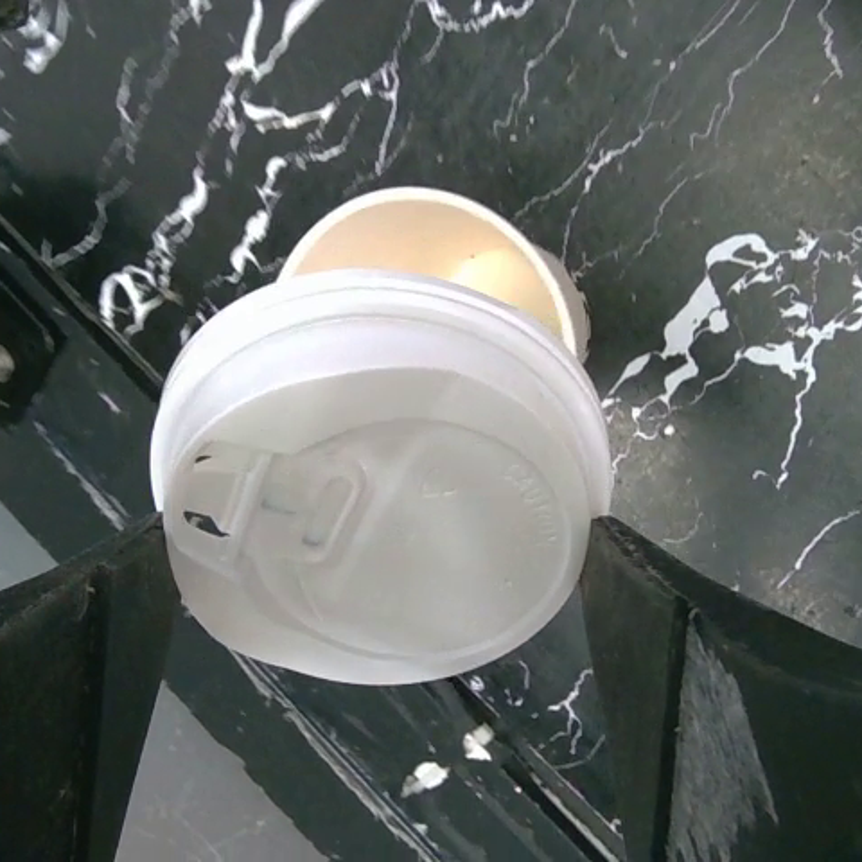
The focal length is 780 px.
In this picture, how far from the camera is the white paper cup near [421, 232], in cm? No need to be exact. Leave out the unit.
21

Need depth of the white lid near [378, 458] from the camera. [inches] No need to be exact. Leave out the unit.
5

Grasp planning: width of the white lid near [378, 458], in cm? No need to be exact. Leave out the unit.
8

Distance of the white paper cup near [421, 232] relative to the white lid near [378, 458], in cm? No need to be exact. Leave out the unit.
9

